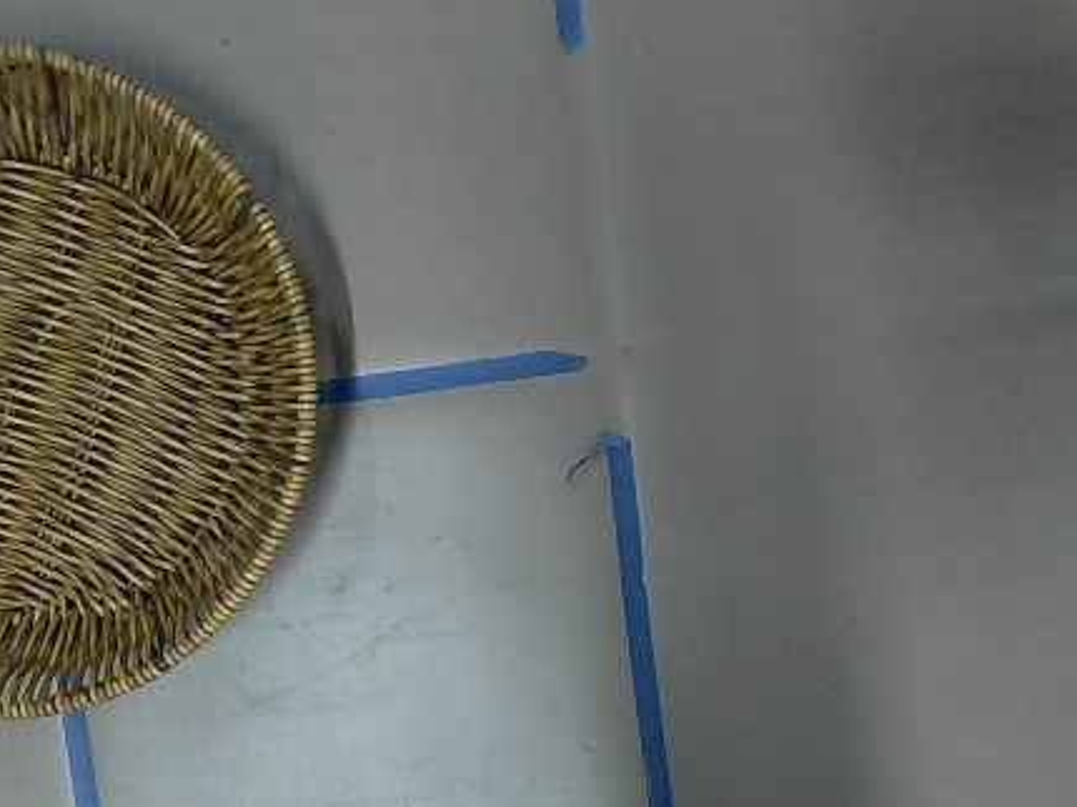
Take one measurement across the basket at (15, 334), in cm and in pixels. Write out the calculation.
Actual span ≈ 24.9 cm
Edges: (15, 46), (15, 718)
Span in the image = 718 - 46 = 672 px
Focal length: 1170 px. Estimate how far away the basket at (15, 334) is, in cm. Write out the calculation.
Distance = focal length · actual span / span in the image = 1170 · 24.9 / 672 = 43.4 cm
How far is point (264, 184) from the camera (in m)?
0.46
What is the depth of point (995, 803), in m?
0.48
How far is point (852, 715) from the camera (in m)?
0.48
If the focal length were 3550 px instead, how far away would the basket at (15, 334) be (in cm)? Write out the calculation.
Distance = focal length · actual span / span in the image = 3550 · 24.9 / 672 = 131.5 cm
